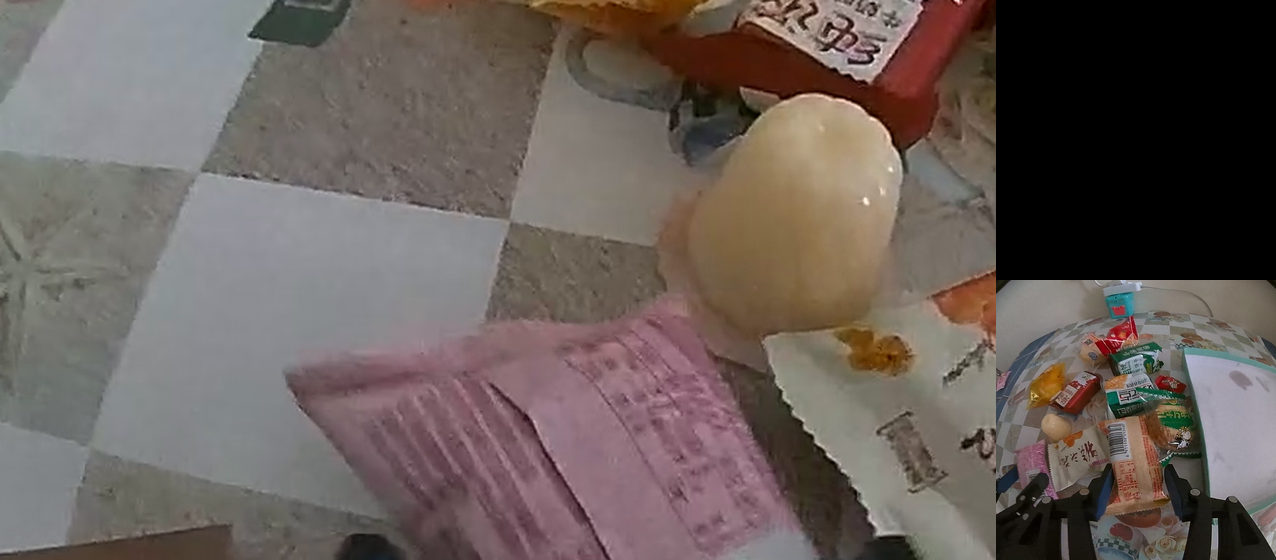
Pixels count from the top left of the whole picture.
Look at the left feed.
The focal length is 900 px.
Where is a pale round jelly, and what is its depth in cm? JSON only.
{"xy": [802, 226], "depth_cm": 14.3}
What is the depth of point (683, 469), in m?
0.111
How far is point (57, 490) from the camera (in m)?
0.137
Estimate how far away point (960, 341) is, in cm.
14.5
